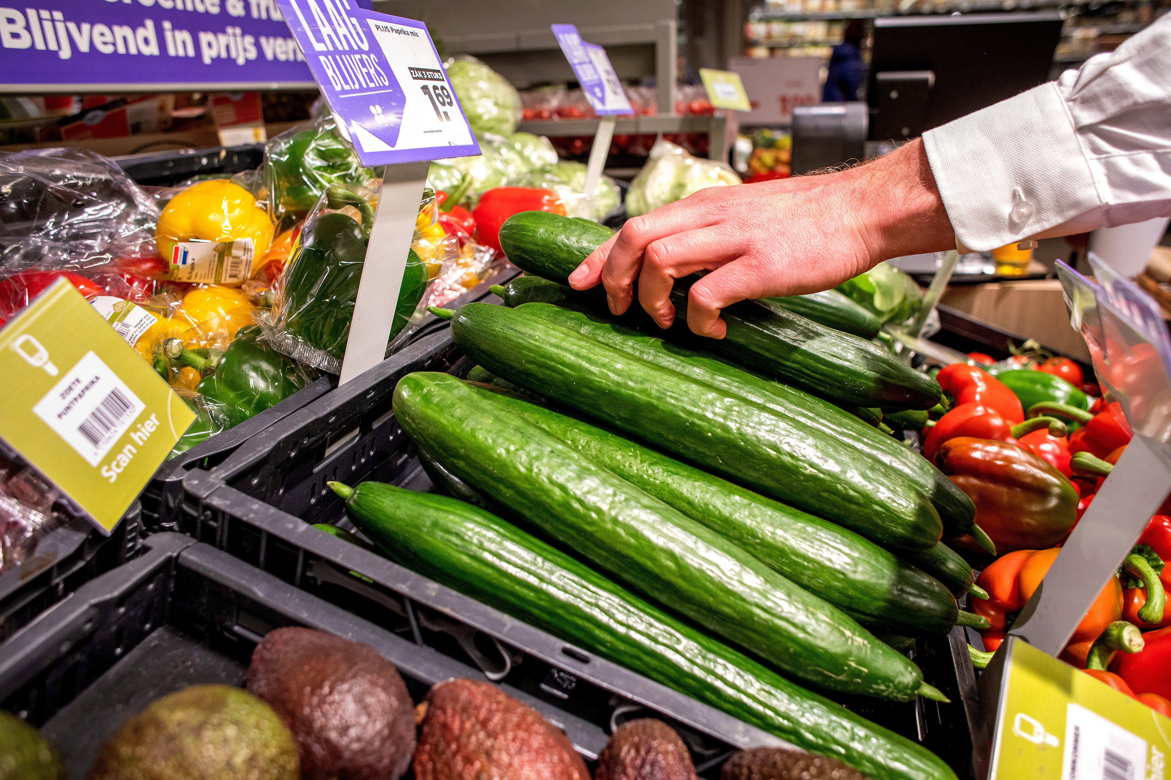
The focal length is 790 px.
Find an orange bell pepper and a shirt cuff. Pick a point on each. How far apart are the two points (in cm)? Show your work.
Orange bell pepper: pixel (1022, 587), depth ≈ 44.0 cm
Shirt cuff: pixel (1012, 170), depth ≈ 40.4 cm
Difference across the image ≈ 22.5 cm
Depth difference = 44.0 − 40.4 = 3.6 cm
Straight-line distance = √(difference across the image² + depth difference²) = √(22.5² + 3.6²) = 22.8 cm
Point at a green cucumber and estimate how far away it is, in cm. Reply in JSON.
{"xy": [646, 538], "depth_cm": 35.4}
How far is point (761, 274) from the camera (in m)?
0.410
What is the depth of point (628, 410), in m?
0.412
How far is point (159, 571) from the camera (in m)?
0.347
